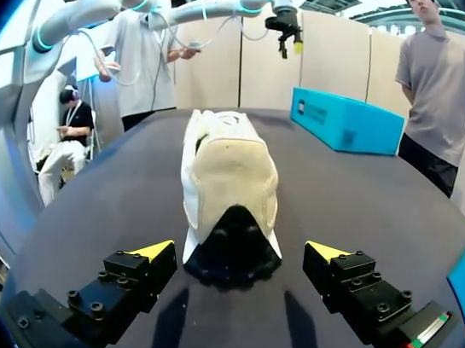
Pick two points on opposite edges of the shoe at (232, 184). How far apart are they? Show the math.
Real span ≈ 6.7 cm
Opposite edges: (183, 187), (277, 183)
Span in pixels = sqrt((277 - 183)^2 + (187 - 183)^2) = 94 px
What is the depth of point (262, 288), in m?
0.137
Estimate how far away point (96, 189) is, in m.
0.244
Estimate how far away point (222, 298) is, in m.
0.128
